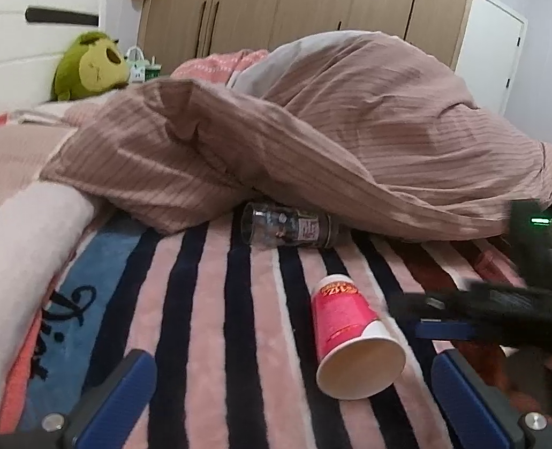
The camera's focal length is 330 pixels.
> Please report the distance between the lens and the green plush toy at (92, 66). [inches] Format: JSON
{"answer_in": 34.1}
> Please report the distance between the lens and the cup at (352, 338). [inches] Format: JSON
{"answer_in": 10.0}
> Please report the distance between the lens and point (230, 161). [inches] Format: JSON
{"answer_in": 20.6}
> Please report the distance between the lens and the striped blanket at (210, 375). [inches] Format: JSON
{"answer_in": 10.7}
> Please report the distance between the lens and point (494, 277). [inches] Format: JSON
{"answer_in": 19.2}
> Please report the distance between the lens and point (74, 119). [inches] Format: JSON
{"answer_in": 24.7}
